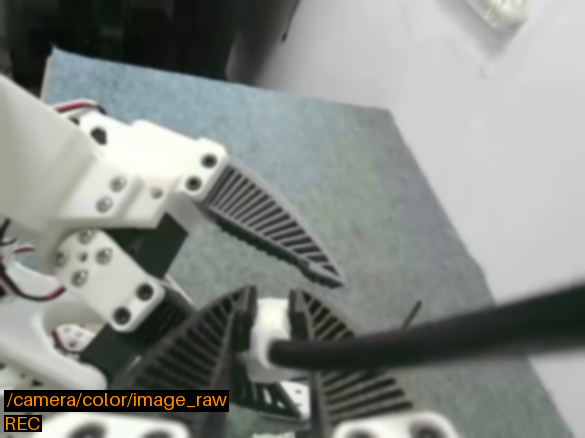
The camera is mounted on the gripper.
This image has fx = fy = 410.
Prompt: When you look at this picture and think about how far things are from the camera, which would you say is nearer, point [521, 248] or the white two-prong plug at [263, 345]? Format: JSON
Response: {"value": "white two-prong plug at [263, 345]"}

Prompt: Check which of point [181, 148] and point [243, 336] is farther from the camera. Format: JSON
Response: {"value": "point [181, 148]"}

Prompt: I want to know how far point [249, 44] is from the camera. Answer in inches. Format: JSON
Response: {"value_in": 63}

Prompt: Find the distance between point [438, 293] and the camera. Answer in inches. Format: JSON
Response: {"value_in": 22}

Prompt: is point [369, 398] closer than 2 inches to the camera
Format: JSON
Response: {"value": false}

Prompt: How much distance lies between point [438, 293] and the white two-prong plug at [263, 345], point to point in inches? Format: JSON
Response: {"value_in": 20}

